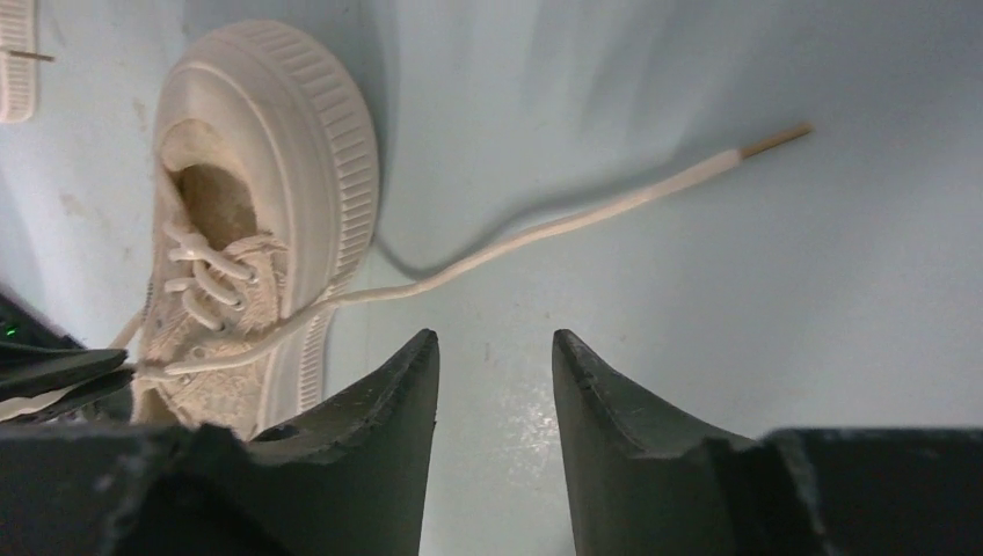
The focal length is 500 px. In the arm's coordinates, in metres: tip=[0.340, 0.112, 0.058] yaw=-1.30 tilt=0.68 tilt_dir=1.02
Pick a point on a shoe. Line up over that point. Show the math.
Shoe: pixel (264, 136)
Going straight down, the gripper lands at: (560, 277)
Error right in the image ≈ -0.090 m
Error up in the image ≈ 0.055 m
Image right, in the arm's axes = (cos(yaw), sin(yaw)) = (cos(-1.30), sin(-1.30)) = (0.267, -0.964)
Image up, in the arm's axes = (-sin(yaw), cos(yaw)) = (0.964, 0.267)
Move = error right * image right + error up * image up = -0.090 * (0.267, -0.964) + 0.055 * (0.964, 0.267) = (0.029, 0.101) m
New position = tip + move = (0.340, 0.112) + (0.029, 0.101) = (0.369, 0.213) m
Distance to move = sqrt(0.029^2 + 0.101^2) = 0.105 m
Lined up already (within 0.02 m)? 0.105 >= 0.02, so no
